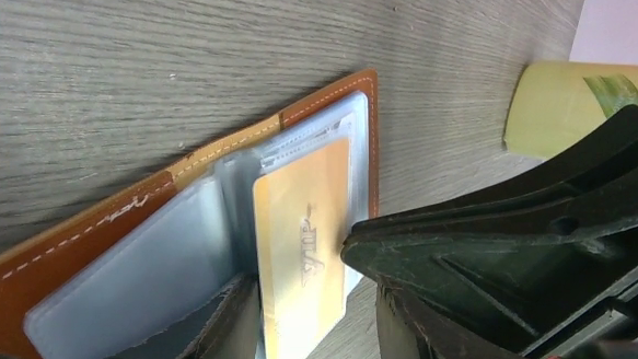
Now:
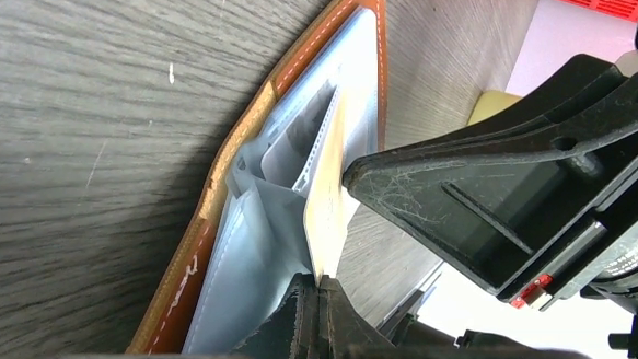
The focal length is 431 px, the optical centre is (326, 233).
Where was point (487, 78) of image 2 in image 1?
[532, 48]
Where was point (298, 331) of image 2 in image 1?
on the gripper
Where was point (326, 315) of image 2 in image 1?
on the gripper
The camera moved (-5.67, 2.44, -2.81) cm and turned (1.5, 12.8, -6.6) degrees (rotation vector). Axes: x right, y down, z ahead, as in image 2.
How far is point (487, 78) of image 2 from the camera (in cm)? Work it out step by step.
Match in image 1: (532, 48)
Lens distortion: small
With the camera's turn undone = (532, 48) rotated by (-1.5, -12.8, 6.6) degrees = (439, 93)
Shift in x = 439 − 487 = -48 px
Pixels from centre = 439 − 326 = 113 px
Depth = (focal length × move right − pixels from centre × move ahead) / shift = (431 × (-5.67) − 113 × (-2.81)) / (-48) = (-2443.77 − (-317.53)) / (-48) = -2126.24 / (-48) = 44.3 cm
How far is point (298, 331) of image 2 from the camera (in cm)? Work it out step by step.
Match in image 1: it moves with the camera, so can't triangulate
Estimated depth ≈ 9.2 cm
